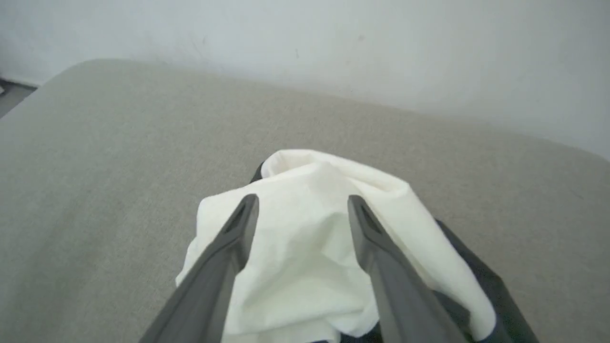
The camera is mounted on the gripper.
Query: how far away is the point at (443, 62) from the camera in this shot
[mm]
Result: Estimated at 387 mm.
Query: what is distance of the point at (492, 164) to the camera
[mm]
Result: Looks like 301 mm.
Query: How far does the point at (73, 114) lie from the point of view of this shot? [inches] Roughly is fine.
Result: 15 in or so.
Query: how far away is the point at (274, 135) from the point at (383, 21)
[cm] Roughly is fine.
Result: 26 cm or so.
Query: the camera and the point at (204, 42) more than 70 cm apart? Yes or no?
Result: no
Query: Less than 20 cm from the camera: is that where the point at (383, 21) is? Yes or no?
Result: no
